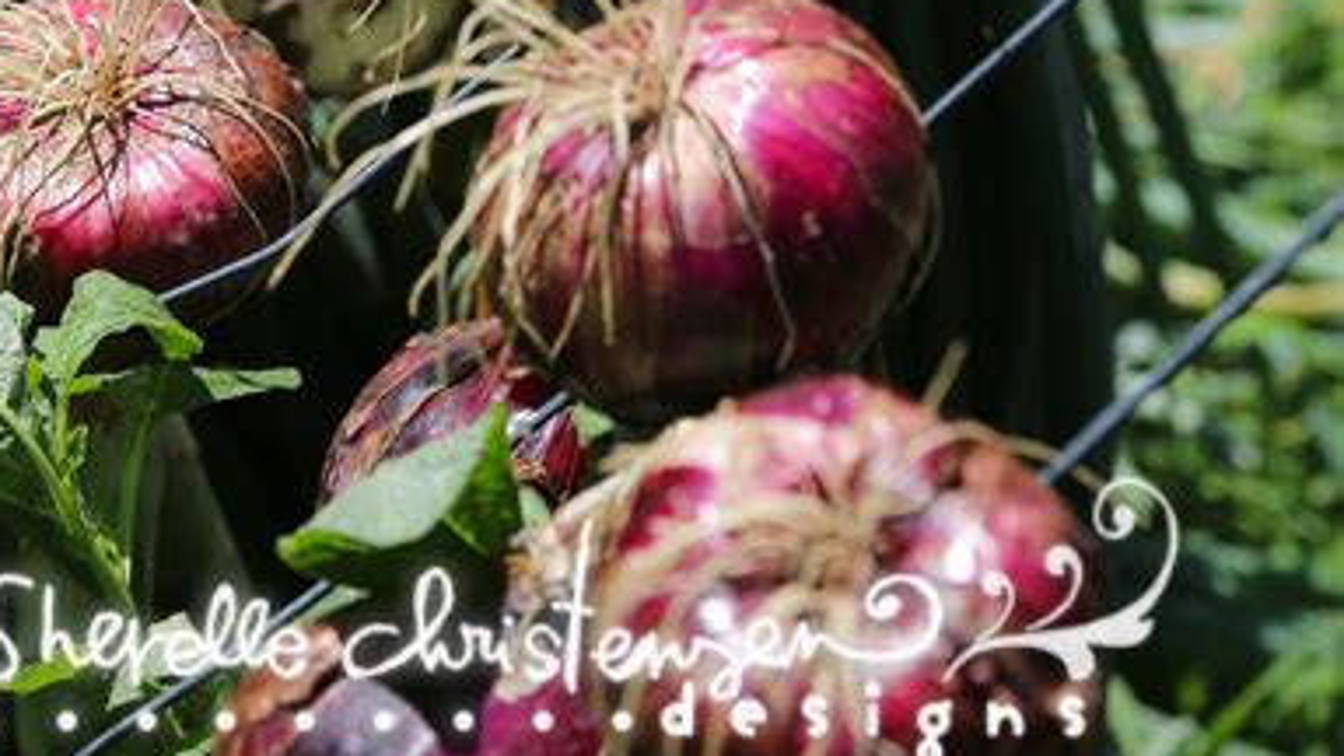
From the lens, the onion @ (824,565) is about 635 millimetres away.
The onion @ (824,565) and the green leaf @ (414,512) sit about 72 millimetres from each other.
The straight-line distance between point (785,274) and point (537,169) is 43 millimetres.
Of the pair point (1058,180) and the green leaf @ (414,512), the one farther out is point (1058,180).
